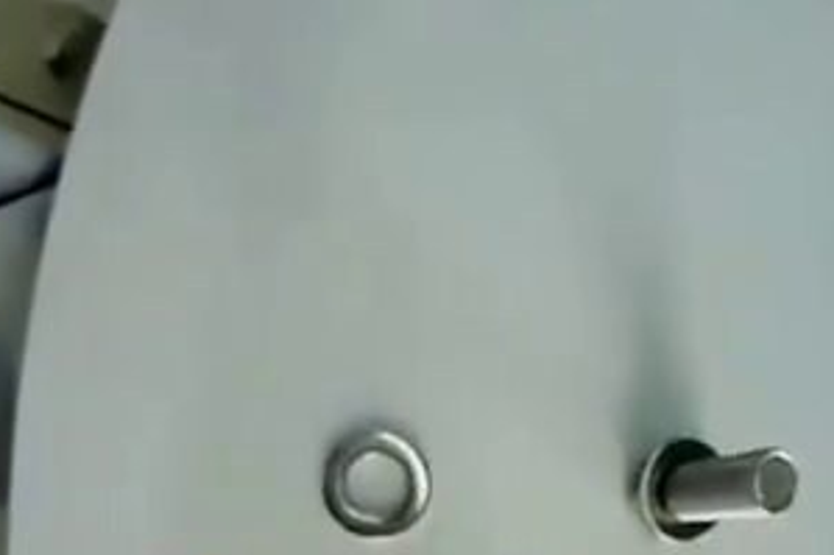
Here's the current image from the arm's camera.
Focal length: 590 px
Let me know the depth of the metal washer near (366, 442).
Approximately 0.192m.
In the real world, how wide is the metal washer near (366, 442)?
Somewhere near 0.035m.
